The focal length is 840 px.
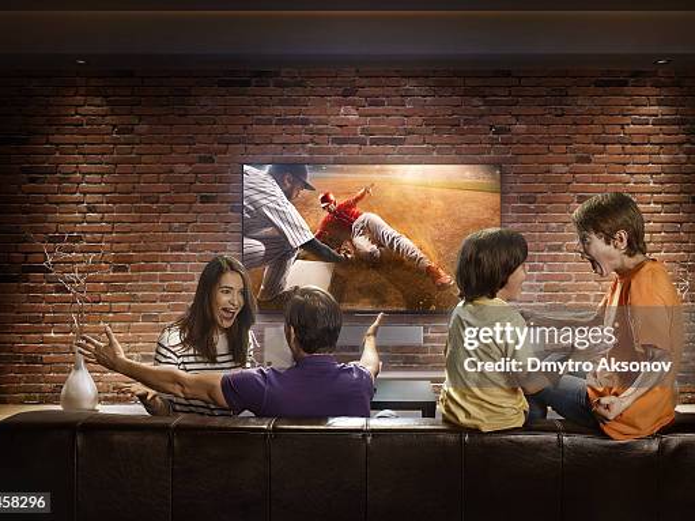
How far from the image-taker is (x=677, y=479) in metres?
1.66

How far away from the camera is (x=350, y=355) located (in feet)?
18.5

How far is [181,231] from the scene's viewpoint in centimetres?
563

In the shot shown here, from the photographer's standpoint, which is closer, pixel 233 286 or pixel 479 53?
pixel 233 286

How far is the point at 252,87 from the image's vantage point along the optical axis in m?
5.62

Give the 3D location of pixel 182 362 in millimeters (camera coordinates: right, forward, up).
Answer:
(-440, 2276, -273)

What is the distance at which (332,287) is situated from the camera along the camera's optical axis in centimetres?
556

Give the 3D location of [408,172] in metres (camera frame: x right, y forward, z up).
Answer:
(0.40, 5.54, 0.58)

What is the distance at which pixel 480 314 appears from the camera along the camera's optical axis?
1775 mm

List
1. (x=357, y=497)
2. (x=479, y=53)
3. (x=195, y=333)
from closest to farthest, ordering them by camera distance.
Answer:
1. (x=357, y=497)
2. (x=195, y=333)
3. (x=479, y=53)

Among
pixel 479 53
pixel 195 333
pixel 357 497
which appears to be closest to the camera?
pixel 357 497

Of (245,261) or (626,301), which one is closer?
(626,301)

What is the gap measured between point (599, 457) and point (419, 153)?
404 centimetres

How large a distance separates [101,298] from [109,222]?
507 mm

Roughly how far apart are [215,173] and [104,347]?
3.89 meters

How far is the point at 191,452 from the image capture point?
1.73m

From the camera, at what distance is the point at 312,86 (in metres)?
5.60

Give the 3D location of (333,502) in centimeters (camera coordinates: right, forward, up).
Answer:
(-3, 170, -49)

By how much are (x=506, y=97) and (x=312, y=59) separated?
134 cm

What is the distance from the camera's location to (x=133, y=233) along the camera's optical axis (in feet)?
18.5

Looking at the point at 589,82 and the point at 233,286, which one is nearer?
the point at 233,286

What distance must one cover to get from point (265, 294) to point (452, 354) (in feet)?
12.6

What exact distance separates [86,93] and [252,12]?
4.56 ft
